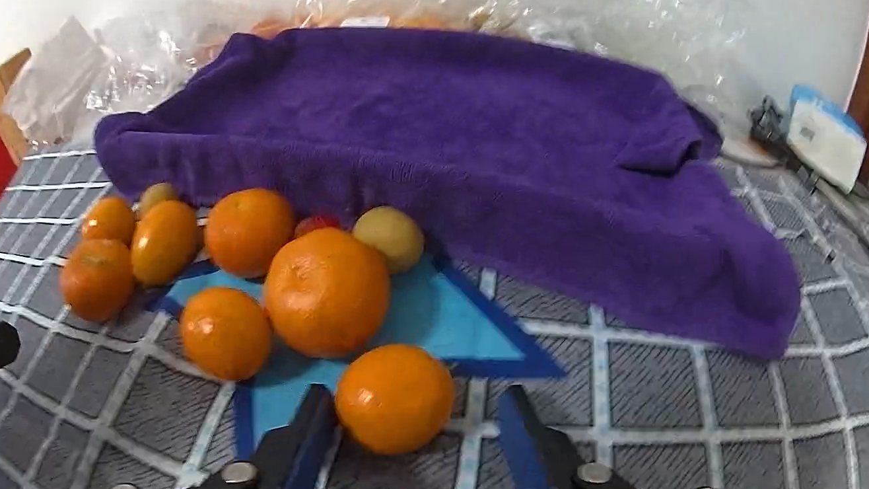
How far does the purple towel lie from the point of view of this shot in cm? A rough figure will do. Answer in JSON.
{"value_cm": 22}
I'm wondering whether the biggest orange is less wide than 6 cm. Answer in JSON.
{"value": true}
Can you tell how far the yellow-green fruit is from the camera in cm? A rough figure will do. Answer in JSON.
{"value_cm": 15}
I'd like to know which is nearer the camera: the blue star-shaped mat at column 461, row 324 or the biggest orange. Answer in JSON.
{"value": "biggest orange"}
